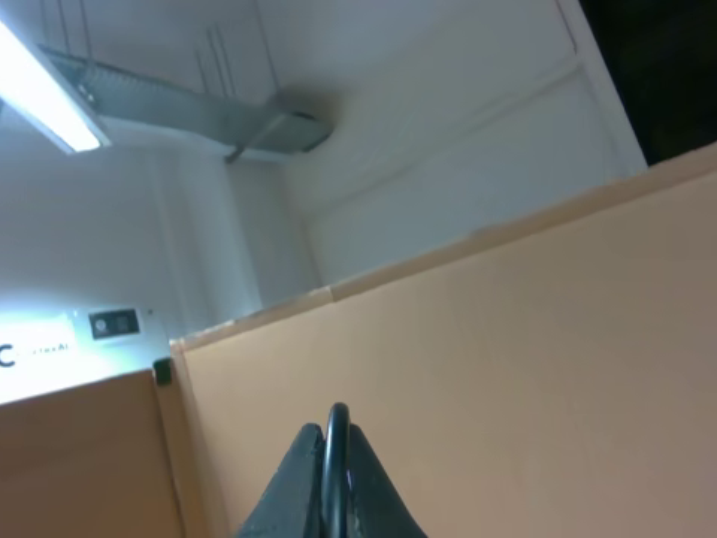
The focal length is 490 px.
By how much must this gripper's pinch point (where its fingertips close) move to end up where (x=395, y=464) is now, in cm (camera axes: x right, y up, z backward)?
(6.8, -30.4, -75.0)

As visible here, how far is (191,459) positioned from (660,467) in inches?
37.86

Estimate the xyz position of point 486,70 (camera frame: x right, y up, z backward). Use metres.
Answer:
(0.633, 0.985, -2.438)

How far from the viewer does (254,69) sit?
3.06 m

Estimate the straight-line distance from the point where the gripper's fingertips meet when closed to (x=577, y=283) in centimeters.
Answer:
65.1

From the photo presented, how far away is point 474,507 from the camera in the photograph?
0.77 metres

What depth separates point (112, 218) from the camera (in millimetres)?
2572

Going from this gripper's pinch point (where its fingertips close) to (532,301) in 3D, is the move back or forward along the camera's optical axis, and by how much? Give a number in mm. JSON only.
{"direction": "forward", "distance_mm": 611}

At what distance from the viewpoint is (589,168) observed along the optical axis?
87.03 inches

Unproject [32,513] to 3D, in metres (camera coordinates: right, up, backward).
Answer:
(-0.620, -0.464, -0.881)

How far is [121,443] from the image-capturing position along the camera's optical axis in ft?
3.44

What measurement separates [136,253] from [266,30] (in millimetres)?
1732

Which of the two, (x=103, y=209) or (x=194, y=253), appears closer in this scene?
(x=103, y=209)

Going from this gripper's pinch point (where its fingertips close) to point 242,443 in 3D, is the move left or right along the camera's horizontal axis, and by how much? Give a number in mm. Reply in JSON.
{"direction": "left", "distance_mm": 254}

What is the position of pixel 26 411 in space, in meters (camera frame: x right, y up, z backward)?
(-0.674, -0.290, -0.941)

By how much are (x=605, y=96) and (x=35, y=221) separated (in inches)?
106.21

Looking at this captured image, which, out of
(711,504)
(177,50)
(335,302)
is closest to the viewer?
(711,504)

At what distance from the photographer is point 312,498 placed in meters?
0.07

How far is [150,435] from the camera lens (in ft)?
3.60

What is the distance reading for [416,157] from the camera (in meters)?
2.68

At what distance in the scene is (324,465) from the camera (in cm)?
7.7

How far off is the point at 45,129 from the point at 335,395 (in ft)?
5.42

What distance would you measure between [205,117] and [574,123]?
5.824 ft

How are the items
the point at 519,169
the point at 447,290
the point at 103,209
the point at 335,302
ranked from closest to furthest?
the point at 447,290
the point at 335,302
the point at 519,169
the point at 103,209

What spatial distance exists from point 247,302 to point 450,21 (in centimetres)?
184.9

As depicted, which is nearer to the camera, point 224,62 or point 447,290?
point 447,290

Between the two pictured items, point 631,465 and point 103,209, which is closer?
point 631,465
